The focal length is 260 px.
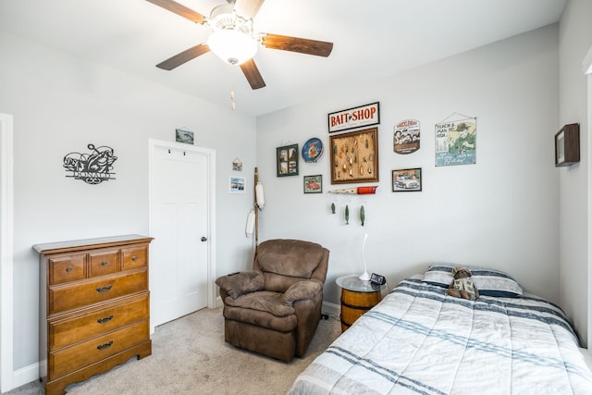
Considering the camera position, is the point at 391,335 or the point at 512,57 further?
the point at 512,57

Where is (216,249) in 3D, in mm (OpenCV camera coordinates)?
(-1074, 703, 3598)

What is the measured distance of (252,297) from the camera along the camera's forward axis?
101 inches

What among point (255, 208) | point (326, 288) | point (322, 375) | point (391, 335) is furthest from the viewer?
point (255, 208)

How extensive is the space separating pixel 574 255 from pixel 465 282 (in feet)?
2.15

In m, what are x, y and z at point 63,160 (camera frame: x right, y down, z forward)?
(-2.04, -0.32, 2.32)

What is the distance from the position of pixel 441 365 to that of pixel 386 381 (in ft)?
0.99

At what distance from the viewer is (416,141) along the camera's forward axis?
2.72 metres

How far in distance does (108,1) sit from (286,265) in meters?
2.63

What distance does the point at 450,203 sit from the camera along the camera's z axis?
8.32ft

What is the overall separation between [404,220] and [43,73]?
3.57m

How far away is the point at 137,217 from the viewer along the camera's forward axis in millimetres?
2809

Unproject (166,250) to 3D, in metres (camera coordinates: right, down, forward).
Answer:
(-1.54, 0.63, 3.15)

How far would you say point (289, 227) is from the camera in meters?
3.72

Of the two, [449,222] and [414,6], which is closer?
[414,6]

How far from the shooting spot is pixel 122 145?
2701 mm

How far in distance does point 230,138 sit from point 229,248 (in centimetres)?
157

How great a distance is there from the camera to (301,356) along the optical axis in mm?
2340

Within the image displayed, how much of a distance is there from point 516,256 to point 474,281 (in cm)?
51

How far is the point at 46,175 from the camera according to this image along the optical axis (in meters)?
2.23

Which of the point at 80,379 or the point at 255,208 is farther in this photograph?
the point at 255,208

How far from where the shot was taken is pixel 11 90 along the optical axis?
82.0 inches

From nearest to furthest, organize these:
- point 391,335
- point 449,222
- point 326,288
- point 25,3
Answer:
point 391,335 → point 25,3 → point 449,222 → point 326,288
